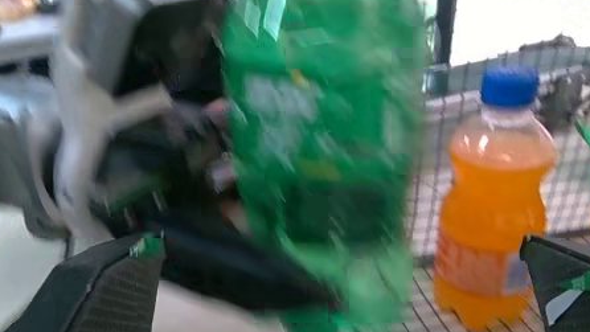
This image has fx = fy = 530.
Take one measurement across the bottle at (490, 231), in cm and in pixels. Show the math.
Actual size ≈ 15.7 cm
Edges: (476, 331), (515, 68)
Size in the image = √((515 − 476)² + (331 − 68)²) = 266 px
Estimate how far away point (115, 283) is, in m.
0.077
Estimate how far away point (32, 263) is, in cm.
43.0
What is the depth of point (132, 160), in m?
0.178
